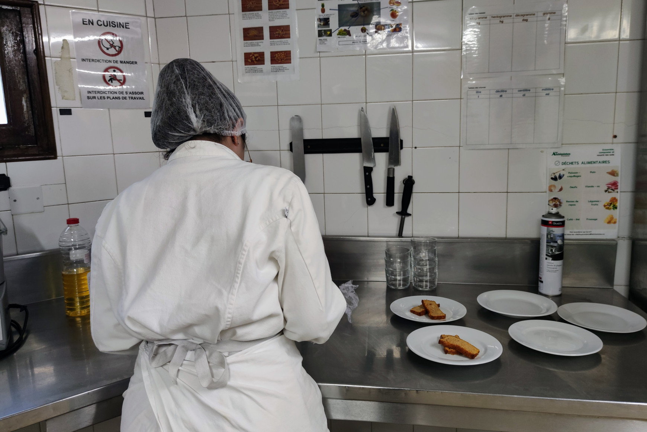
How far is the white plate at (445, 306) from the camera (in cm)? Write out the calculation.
Edge pixels: (390, 308), (466, 308)
True size ≈ 23.3 cm
Apparent size = 466 - 390 = 76 px
Focal length ≈ 430 px
Depth = focal length * true size / apparent size = 430 * 23.3 / 76 = 131.8 cm
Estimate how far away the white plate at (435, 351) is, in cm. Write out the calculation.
Edge pixels: (406, 341), (502, 349)
True size ≈ 24.5 cm
Apparent size = sqrt((502 - 406)^2 + (349 - 341)^2) = 96 px
Depth = focal length * true size / apparent size = 430 * 24.5 / 96 = 109.7 cm
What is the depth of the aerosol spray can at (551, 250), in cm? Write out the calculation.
Edge pixels: (553, 207), (549, 295)
True size ≈ 28.9 cm
Apparent size = sqrt((553 - 549)^2 + (295 - 207)^2) = 88 px
Depth = focal length * true size / apparent size = 430 * 28.9 / 88 = 141.2 cm
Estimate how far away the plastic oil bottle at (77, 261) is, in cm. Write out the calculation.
Edge pixels: (74, 217), (74, 316)
True size ≈ 32.8 cm
Apparent size = 316 - 217 = 99 px
Depth = focal length * true size / apparent size = 430 * 32.8 / 99 = 142.5 cm
